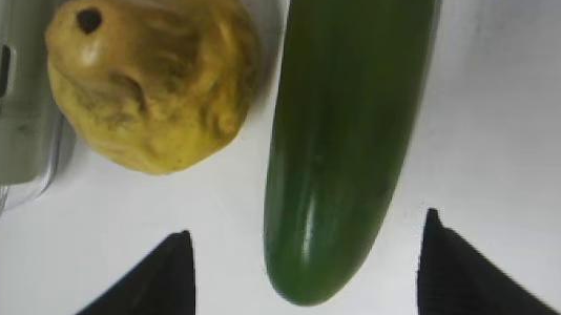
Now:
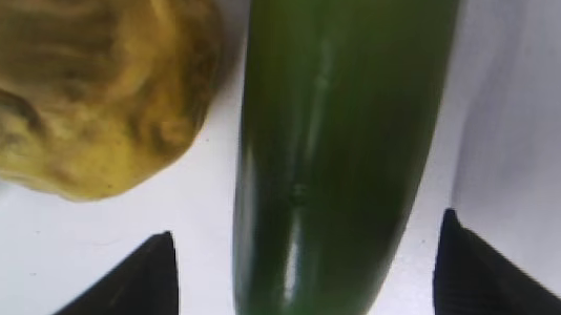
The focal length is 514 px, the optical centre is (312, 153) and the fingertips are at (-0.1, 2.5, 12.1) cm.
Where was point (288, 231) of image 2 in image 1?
[309, 190]
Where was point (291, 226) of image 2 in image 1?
[312, 186]
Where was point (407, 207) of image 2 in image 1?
[393, 180]
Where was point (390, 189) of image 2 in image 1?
[381, 162]
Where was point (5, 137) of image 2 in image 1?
[121, 116]
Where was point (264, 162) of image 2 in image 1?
[294, 139]
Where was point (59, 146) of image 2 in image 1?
[154, 125]
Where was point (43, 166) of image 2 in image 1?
[140, 140]
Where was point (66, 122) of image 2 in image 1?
[162, 107]
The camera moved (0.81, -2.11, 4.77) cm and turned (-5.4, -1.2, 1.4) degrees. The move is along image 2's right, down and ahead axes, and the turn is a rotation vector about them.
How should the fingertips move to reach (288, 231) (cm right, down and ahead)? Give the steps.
In image 1: (309, 190)
Lens distortion: small
With the camera's turn undone = (309, 190) rotated by (5.4, 1.2, -1.4) degrees = (320, 141)
Disparity in y = 141 − 231 = -90 px
Pixels from centre = 141 − 153 = -12 px
Depth = (focal length × move down − pixels from centre × move ahead) ÷ disparity = (514 × (-2.11) − (-12) × 4.77) ÷ (-90) = (-1084.54 − (-57.24)) ÷ (-90) = -1027.3 ÷ (-90) = 11.4 cm
Right of the camera = (x − centre x) × depth ÷ focal length = (288 − 312) × 11.4 ÷ 514 = -0.5 cm
Down from the camera = (y − centre y) × depth ÷ focal length = (231 − 153) × 11.4 ÷ 514 = 1.7 cm
Offset = (right, down, depth) − fingertips = (-0.5, 1.7, 11.4) − (-0.1, 2.5, 12.1) = (-0.4, -0.8, -0.7) cm
Is that point where the fingertips would close? maybe
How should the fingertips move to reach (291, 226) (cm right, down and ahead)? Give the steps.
In image 1: (312, 186)
Lens distortion: small
With the camera's turn undone = (312, 186) rotated by (5.4, 1.2, -1.4) degrees = (323, 137)
Disparity in y = 137 − 226 = -89 px
Pixels from centre = 137 − 153 = -16 px
Depth = (focal length × move down − pixels from centre × move ahead) ÷ disparity = (514 × (-2.11) − (-16) × 4.77) ÷ (-89) = (-1084.54 − (-76.32)) ÷ (-89) = -1008.22 ÷ (-89) = 11.3 cm
Right of the camera = (x − centre x) × depth ÷ focal length = (291 − 312) × 11.3 ÷ 514 = -0.5 cm
Down from the camera = (y − centre y) × depth ÷ focal length = (226 − 153) × 11.3 ÷ 514 = 1.6 cm
Offset = (right, down, depth) − fingertips = (-0.5, 1.6, 11.3) − (-0.1, 2.5, 12.1) = (-0.4, -0.9, -0.8) cm
Is that point where the fingertips would close? maybe
